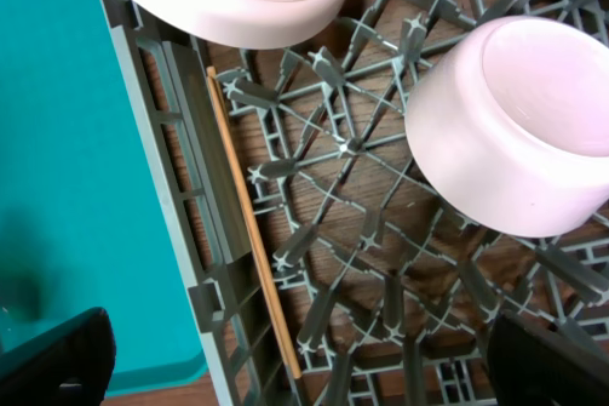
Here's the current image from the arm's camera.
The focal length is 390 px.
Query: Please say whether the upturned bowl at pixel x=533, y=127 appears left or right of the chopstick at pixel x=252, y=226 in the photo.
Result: right
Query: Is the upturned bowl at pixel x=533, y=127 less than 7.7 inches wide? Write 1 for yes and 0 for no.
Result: 1
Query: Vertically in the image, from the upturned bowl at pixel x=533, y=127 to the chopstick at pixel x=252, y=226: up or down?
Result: down
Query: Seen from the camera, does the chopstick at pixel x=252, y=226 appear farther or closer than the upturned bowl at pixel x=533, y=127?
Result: farther
